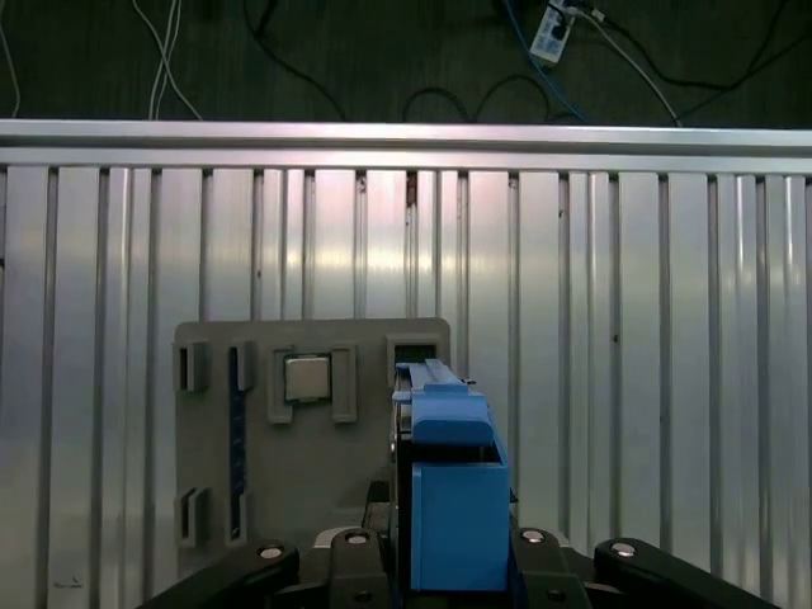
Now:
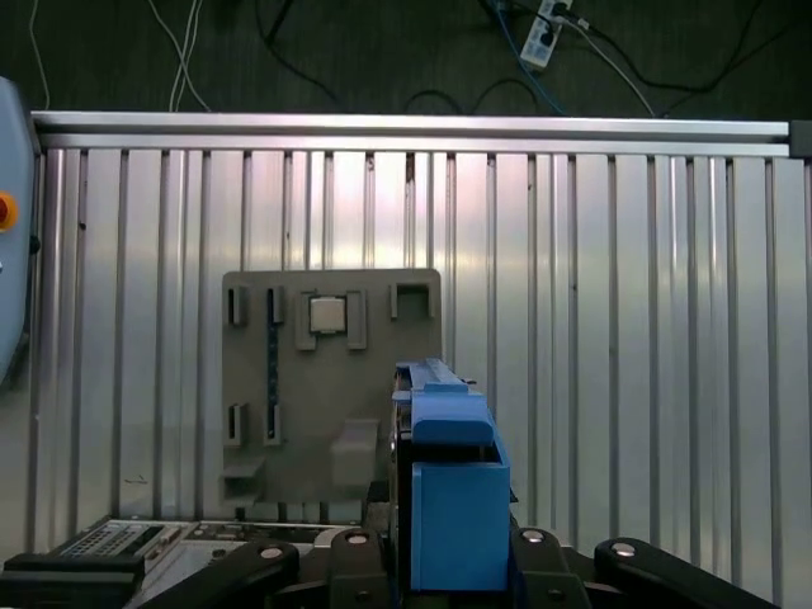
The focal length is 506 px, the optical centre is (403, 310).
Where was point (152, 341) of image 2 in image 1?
[89, 409]
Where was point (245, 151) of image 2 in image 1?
[204, 169]
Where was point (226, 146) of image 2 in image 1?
[181, 163]
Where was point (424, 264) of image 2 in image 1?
[429, 312]
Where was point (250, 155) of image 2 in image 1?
[211, 174]
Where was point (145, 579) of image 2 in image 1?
out of view
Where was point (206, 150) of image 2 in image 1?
[155, 168]
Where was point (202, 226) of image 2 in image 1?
[151, 264]
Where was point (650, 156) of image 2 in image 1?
[711, 175]
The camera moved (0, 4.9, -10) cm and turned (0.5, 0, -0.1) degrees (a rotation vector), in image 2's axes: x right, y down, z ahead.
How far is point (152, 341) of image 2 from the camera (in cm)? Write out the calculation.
Match in image 1: (89, 409)
Lens distortion: small
With the camera's turn undone = (89, 409) rotated by (-0.5, 0, 0.1) degrees = (88, 413)
Shift in y = 413 - 341 = 72 px
Pixels from centre = 413 - 310 = 103 px
Depth = (focal length · move down - pixels from centre · move ahead) / shift = (506 · 4.9 - 103 · (-10)) / 72 = (2479.4 - (-1030)) / 72 = 3509.4 / 72 = 48.7 cm
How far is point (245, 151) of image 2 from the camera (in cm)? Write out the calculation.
Match in image 1: (204, 169)
Lens distortion: small
With the camera's turn undone = (204, 169) rotated by (-0.5, 0, 0.1) degrees = (205, 173)
Shift in x = 205 - 245 = -40 px
Pixels from centre = 205 - 403 = -198 px
Depth = (focal length · move right - pixels from centre · move ahead) / shift = (506 · 0 - (-198) · (-10)) / (-40) = (0 - 1980) / (-40) = -1980 / (-40) = 49.5 cm
